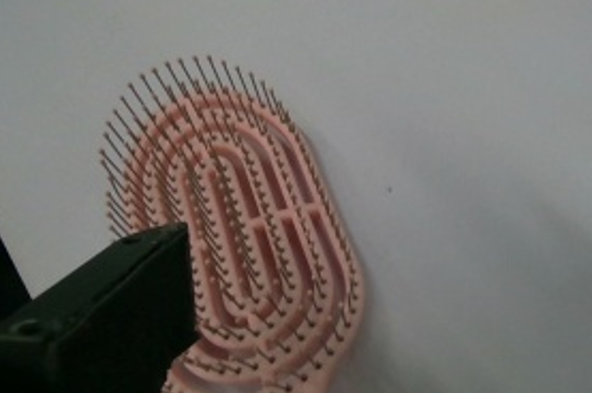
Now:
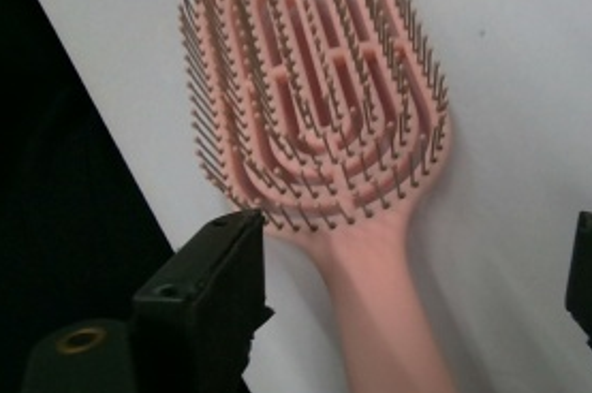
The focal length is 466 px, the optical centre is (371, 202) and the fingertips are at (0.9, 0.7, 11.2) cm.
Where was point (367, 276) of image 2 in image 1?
out of view
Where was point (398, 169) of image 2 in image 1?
[315, 338]
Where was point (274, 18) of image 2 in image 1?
[198, 193]
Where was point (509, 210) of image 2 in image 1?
[426, 361]
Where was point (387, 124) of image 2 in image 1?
[306, 292]
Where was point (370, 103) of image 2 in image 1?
[287, 271]
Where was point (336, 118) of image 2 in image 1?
[256, 289]
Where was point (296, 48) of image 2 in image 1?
[218, 221]
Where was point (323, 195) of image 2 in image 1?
[246, 370]
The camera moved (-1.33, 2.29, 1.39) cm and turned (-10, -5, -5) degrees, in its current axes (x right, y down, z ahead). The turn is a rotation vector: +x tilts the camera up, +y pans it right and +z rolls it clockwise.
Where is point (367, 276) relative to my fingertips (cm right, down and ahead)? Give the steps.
Same point in image 1: out of view, so can't triangulate
Estimated depth ≈ 11.6 cm
Right of the camera = (x - centre x) · depth / focal length = (367 - 371) · 11.6 / 466 = -0.1 cm
Down from the camera = (y - centre y) · depth / focal length = (276 - 202) · 11.6 / 466 = 1.8 cm
Offset = (right, down, depth) - fingertips = (-0.1, 1.8, 11.6) - (0.9, 0.7, 11.2) = (-1.0, 1.1, 0.4) cm
Is that point where the fingertips would close? maybe
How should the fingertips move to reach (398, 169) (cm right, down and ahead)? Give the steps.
Same point in image 1: (315, 338)
Lens distortion: small
Corrected for the turn = (315, 338) rotated by (10, 5, 5) degrees = (349, 249)
Parallax in y = 249 - 169 = 80 px
Pixels from centre = 249 - 202 = 47 px
Depth = (focal length · move down - pixels from centre · move ahead) / parallax = (466 · 2.29 - 47 · 1.39) / 80 = (1067.14 - 65.33) / 80 = 1001.81 / 80 = 12.5 cm
Right of the camera = (x - centre x) · depth / focal length = (398 - 371) · 12.5 / 466 = 0.7 cm
Down from the camera = (y - centre y) · depth / focal length = (169 - 202) · 12.5 / 466 = -0.9 cm
Offset = (right, down, depth) - fingertips = (0.7, -0.9, 12.5) - (0.9, 0.7, 11.2) = (-0.2, -1.6, 1.3) cm
Is that point where the fingertips would close? no
